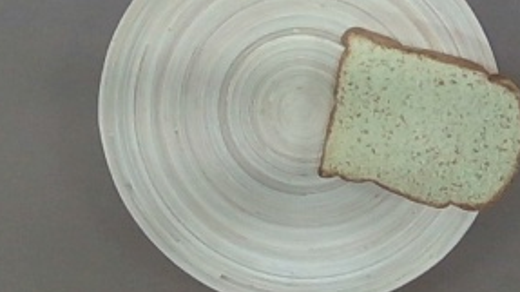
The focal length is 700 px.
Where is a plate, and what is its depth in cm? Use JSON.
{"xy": [223, 48], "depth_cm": 53.7}
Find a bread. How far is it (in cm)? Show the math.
Position in the image: (428, 127)
Edge pixels: (405, 196), (444, 55)
Apparent span = sqrt((444 - 405)**2 + (196 - 55)**2) = 146 px
Real span ~ 11.0 cm
Depth = focal length * real span / apparent span = 700 * 11.0 / 146 = 52.7 cm
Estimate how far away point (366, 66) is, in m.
0.51
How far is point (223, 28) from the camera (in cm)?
53.2
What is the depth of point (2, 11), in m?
0.55
